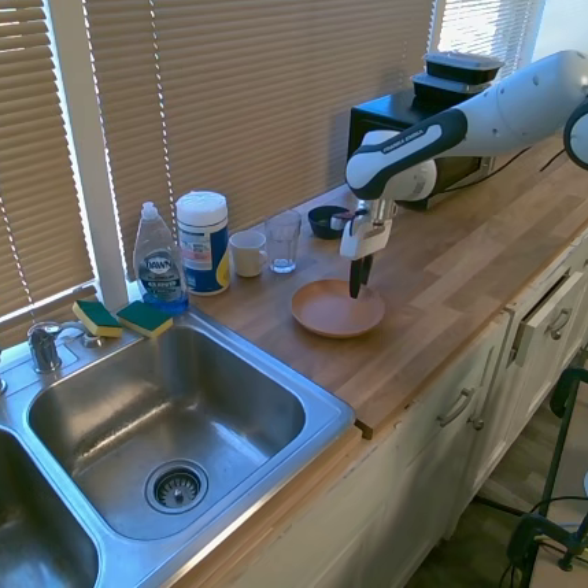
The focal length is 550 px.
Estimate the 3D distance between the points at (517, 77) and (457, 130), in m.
0.11
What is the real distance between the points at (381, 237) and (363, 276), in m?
0.09
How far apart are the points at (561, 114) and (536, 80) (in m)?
0.06
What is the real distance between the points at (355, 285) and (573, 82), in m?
0.56
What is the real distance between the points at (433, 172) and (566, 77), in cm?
31.3
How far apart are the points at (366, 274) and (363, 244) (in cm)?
11.1
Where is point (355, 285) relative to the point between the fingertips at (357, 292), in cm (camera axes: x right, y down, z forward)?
-0.9, -1.6, -3.3
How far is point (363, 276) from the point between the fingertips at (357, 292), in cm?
3.9
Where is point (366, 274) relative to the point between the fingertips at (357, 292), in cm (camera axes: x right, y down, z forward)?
2.1, -3.9, 0.1
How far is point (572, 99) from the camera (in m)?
0.74
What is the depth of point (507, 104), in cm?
79.6
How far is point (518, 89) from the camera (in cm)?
78.1
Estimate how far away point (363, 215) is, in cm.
111.6
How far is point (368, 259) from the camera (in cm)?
119.3
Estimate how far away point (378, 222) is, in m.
1.13
